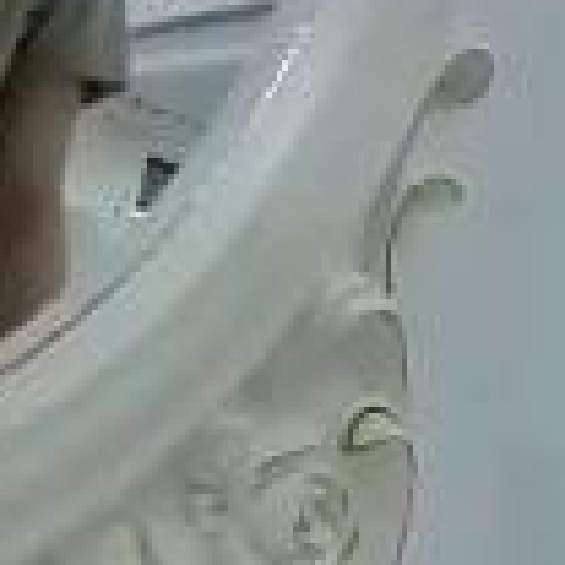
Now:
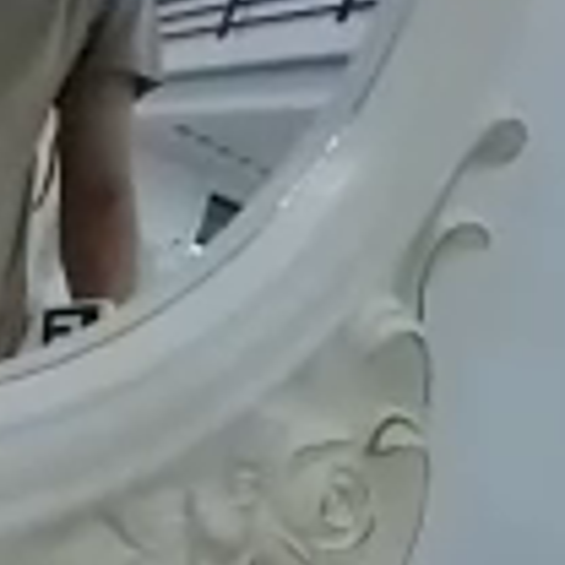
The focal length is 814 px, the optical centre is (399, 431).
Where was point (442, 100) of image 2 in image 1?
[390, 45]
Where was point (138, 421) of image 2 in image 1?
[69, 458]
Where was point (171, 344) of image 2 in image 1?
[104, 353]
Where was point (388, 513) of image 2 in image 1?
[371, 517]
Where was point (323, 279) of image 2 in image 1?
[276, 256]
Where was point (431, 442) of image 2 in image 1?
[412, 431]
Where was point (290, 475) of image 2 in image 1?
[257, 493]
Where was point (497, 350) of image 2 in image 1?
[474, 316]
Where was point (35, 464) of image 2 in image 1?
out of view
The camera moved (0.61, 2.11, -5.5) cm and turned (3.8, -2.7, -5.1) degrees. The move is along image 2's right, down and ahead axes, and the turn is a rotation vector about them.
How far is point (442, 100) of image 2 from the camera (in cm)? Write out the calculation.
Same point in image 1: (390, 45)
Lens distortion: too large to triangulate
Depth by eye ≈ 39.9 cm
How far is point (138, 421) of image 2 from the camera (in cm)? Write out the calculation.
Same point in image 1: (69, 458)
Lens distortion: too large to triangulate
Depth by eye ≈ 32.0 cm
